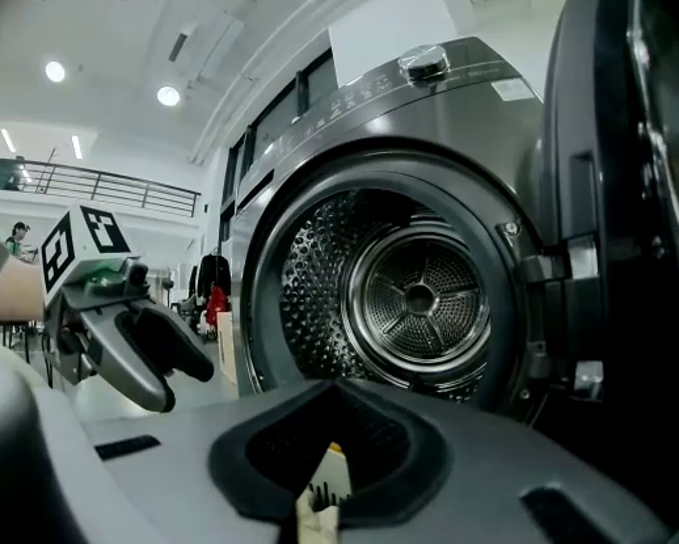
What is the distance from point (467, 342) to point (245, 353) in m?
0.603

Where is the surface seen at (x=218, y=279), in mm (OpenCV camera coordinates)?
(-1906, 112, 2807)

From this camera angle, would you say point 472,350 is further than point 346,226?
No

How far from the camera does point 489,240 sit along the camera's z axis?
0.152 meters

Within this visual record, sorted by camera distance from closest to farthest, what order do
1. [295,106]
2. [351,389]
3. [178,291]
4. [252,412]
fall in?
[252,412], [351,389], [295,106], [178,291]

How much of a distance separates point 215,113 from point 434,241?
16.817ft

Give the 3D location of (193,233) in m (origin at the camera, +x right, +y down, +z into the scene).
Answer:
(-3.440, -0.929, 3.990)

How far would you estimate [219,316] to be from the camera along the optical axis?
131.5 cm

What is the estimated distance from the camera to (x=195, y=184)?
4138mm

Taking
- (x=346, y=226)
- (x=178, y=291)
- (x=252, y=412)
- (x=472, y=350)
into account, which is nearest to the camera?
(x=252, y=412)

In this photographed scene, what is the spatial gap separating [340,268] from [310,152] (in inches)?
18.97

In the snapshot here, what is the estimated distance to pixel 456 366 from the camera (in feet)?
1.668

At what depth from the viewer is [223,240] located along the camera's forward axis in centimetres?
367.3

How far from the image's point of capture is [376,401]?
0.253 feet

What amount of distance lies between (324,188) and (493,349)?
0.286 metres

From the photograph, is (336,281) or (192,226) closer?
(336,281)

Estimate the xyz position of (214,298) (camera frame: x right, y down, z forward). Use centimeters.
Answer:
(-188.4, 38.4, 265.2)

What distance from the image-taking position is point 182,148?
3737mm

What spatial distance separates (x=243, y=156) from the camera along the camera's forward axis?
133.45 inches

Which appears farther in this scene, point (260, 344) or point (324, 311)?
point (324, 311)

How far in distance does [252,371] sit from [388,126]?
46.6cm

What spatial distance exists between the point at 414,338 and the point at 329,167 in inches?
22.86

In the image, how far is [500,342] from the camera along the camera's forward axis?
0.140 m
